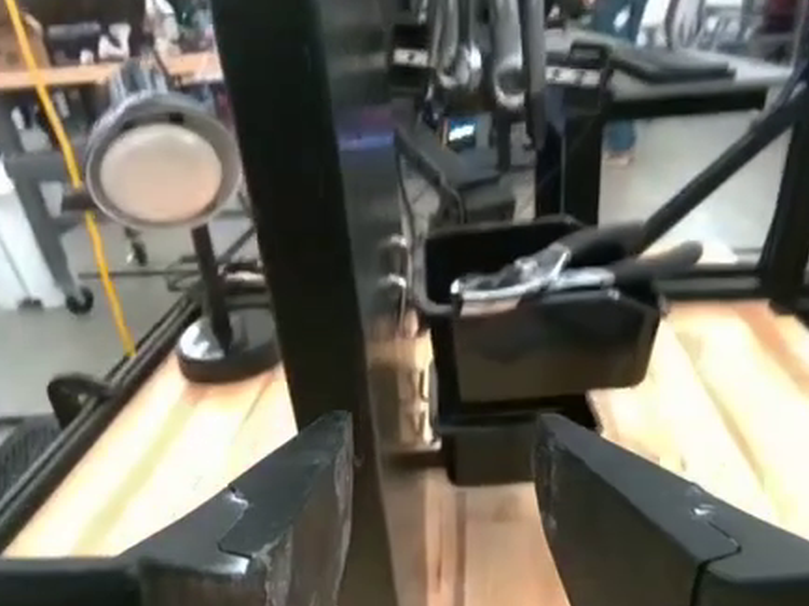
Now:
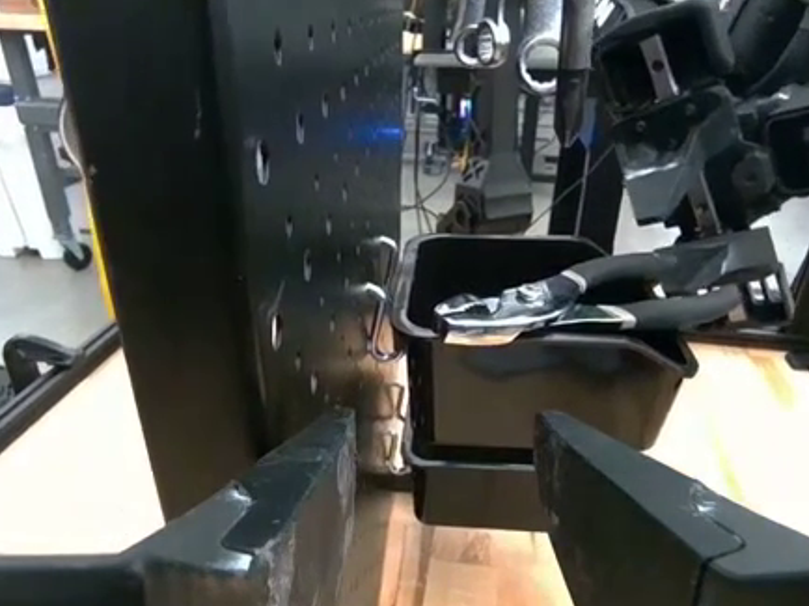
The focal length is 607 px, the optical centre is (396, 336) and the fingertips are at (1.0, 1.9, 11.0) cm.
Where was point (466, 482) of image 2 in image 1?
[491, 444]
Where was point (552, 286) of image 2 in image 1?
[543, 257]
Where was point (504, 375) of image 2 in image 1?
[512, 338]
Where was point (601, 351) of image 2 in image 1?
[588, 306]
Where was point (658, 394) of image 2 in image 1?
[641, 334]
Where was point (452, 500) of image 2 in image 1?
[480, 462]
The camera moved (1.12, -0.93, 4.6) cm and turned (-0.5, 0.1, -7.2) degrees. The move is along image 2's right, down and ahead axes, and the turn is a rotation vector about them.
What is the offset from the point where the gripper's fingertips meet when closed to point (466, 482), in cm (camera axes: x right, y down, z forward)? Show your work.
In image 1: (491, 444)
Lens distortion: small
Without the rotation = (491, 444) rotated by (0.5, -0.1, 7.2) degrees = (476, 449)
Parallax in y = 449 - 482 = -33 px
Pixels from centre = 449 - 336 = 113 px
Depth = (focal length * move down - pixels from centre * move ahead) / parallax = (607 * (-0.93) - 113 * 4.6) / (-33) = (-564.51 - 519.8) / (-33) = -1084.31 / (-33) = 32.9 cm
Right of the camera = (x - centre x) * depth / focal length = (466 - 396) * 32.9 / 607 = 3.8 cm
Down from the camera = (y - centre y) * depth / focal length = (482 - 336) * 32.9 / 607 = 7.9 cm
Offset = (right, down, depth) - fingertips = (3.8, 7.9, 32.9) - (1.0, 1.9, 11.0) = (2.8, 6.0, 21.9) cm
Would closing now pinch that exact spot? no
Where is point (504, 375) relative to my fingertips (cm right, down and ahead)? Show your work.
In image 1: (512, 338)
Lens distortion: small
Without the rotation = (512, 338) rotated by (0.5, -0.1, 7.2) degrees = (510, 347)
Parallax in y = 347 - 375 = -28 px
Pixels from centre = 347 - 336 = 11 px
Depth = (focal length * move down - pixels from centre * move ahead) / parallax = (607 * (-0.93) - 11 * 4.6) / (-28) = (-564.51 - 50.6) / (-28) = -615.11 / (-28) = 22.0 cm
Right of the camera = (x - centre x) * depth / focal length = (504 - 396) * 22.0 / 607 = 3.9 cm
Down from the camera = (y - centre y) * depth / focal length = (375 - 336) * 22.0 / 607 = 1.4 cm
Offset = (right, down, depth) - fingertips = (3.9, 1.4, 22.0) - (1.0, 1.9, 11.0) = (2.9, -0.5, 11.0) cm
Would closing now pinch that exact spot? no
